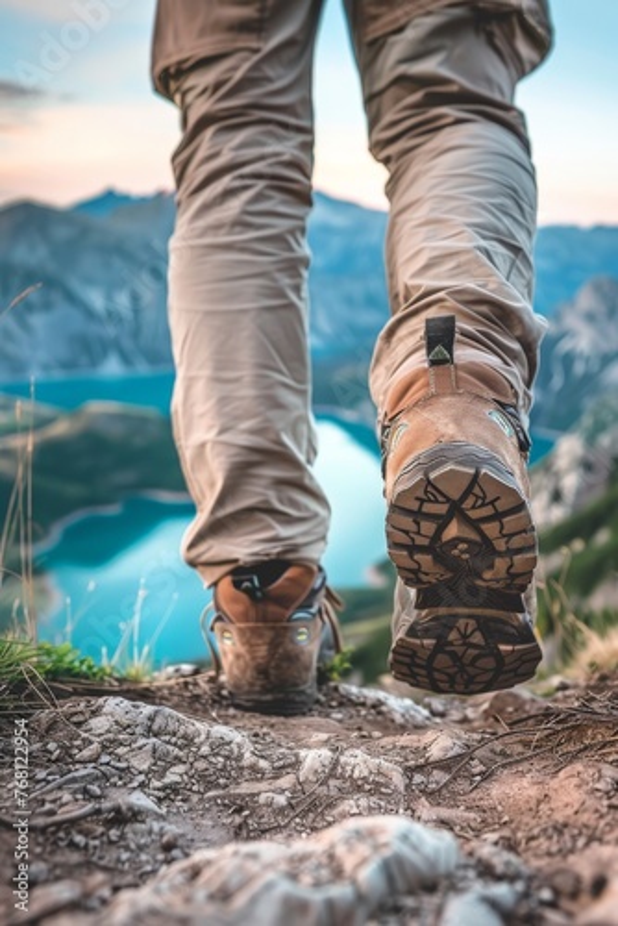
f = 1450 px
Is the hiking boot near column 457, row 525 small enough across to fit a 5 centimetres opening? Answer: no
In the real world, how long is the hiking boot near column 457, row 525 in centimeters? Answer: 27.9
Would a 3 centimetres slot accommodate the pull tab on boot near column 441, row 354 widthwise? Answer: yes
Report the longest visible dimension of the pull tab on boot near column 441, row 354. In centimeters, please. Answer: 5.8
